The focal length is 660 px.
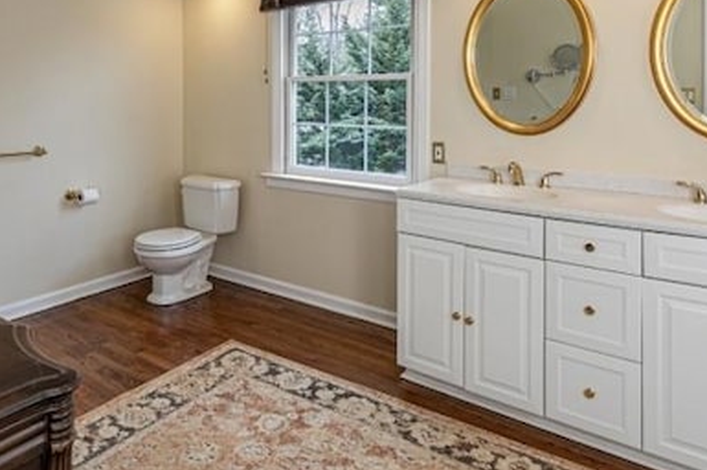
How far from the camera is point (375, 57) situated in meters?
3.79

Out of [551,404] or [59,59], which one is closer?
[551,404]

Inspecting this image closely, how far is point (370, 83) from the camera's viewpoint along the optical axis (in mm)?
3829

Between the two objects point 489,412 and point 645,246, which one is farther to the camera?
point 489,412

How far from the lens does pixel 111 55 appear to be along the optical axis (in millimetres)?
4036

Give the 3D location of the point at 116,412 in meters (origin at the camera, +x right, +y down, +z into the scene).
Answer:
(-0.97, 0.73, 2.59)

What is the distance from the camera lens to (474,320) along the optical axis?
284cm

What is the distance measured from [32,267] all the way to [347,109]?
2.13 m

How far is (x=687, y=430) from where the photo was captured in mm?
2403

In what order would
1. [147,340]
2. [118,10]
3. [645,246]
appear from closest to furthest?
[645,246] < [147,340] < [118,10]

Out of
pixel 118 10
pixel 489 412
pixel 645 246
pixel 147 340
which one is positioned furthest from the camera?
pixel 118 10

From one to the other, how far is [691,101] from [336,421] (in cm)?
192

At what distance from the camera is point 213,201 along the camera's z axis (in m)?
4.23

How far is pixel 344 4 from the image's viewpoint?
3.87 metres

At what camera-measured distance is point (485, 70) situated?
3.34 metres

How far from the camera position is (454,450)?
2498 millimetres

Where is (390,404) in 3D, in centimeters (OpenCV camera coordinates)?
(14, 72, 284)

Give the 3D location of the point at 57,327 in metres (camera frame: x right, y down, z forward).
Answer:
(-1.66, 0.52, 3.51)

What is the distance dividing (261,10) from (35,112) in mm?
1517

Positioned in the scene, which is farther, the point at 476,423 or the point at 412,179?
the point at 412,179

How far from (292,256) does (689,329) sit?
7.85 ft

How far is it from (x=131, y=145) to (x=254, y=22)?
3.80 ft

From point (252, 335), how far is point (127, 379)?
821mm
